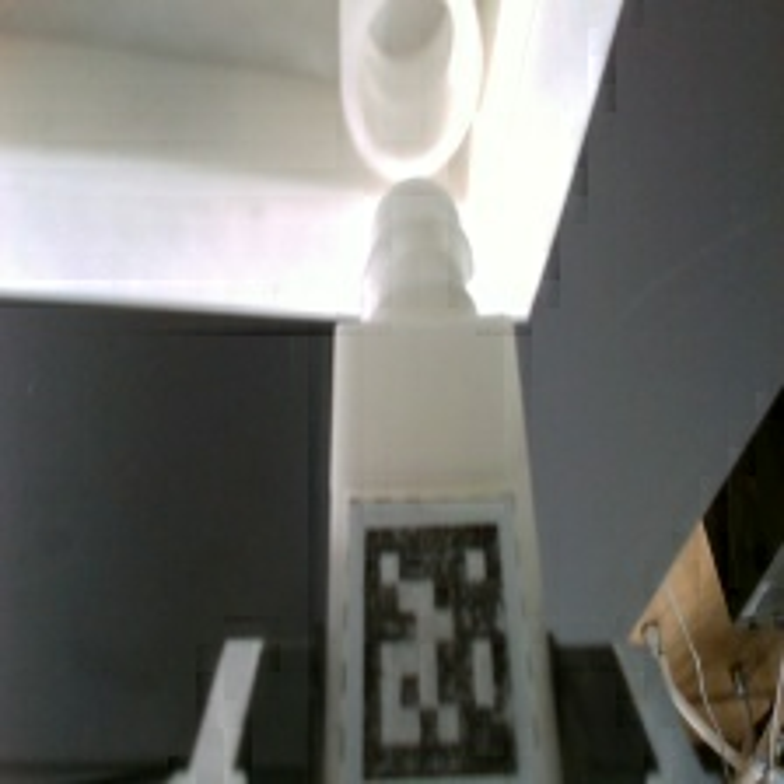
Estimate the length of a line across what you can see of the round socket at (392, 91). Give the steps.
True size ≈ 3.3 cm
Opposite edges: (341, 91), (477, 91)
Size in pixels = 477 - 341 = 136 px
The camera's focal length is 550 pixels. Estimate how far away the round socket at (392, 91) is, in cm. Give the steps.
Distance from the camera = focal length * true size / size in pixels = 550 * 3.3 / 136 = 13.3 cm
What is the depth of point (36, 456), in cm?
22.5
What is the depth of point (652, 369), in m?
0.24
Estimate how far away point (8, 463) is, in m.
0.23
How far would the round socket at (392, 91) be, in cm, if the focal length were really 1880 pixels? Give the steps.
Distance from the camera = focal length * true size / size in pixels = 1880 * 3.3 / 136 = 45.6 cm
